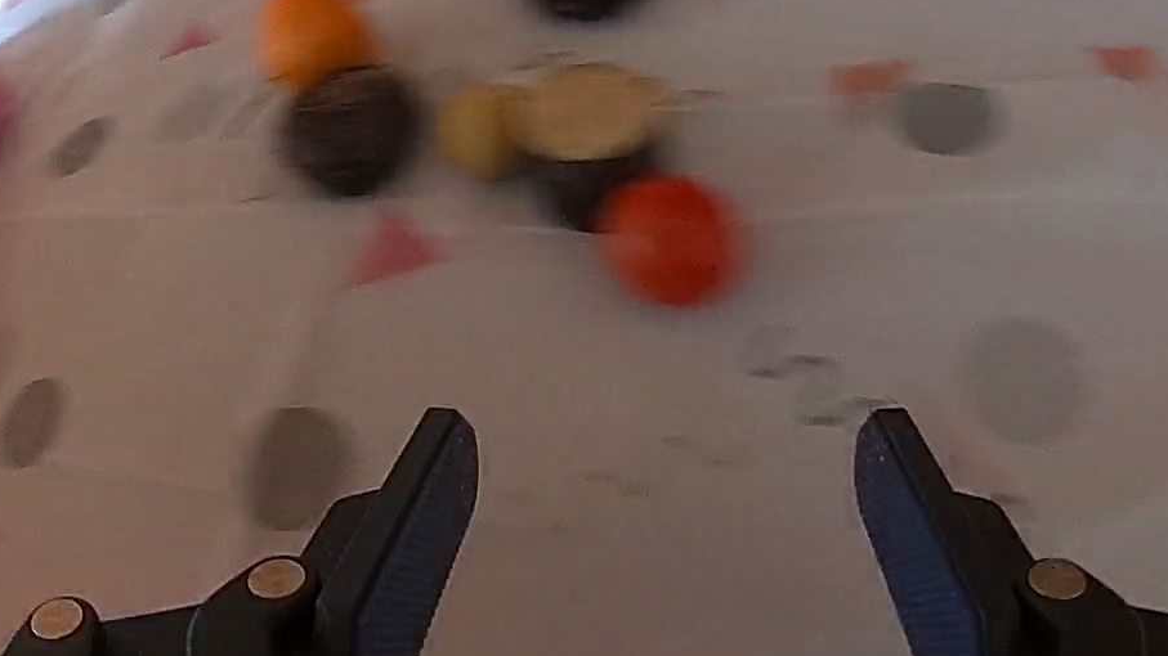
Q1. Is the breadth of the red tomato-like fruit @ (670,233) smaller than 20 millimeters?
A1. nope

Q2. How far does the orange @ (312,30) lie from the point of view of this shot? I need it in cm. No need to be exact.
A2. It's about 22 centimeters away.

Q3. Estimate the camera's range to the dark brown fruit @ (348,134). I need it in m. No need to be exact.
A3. I'd say 0.20 meters.

